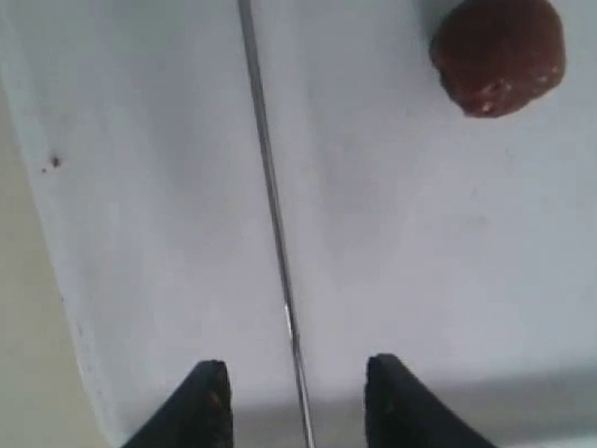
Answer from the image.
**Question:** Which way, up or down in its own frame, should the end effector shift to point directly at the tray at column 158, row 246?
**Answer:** up

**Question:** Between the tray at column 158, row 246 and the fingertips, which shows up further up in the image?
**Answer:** the tray at column 158, row 246

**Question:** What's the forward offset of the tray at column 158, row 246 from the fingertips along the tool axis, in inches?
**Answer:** 1.2 in

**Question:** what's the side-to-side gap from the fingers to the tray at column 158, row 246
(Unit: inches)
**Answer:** left: 1.3 in

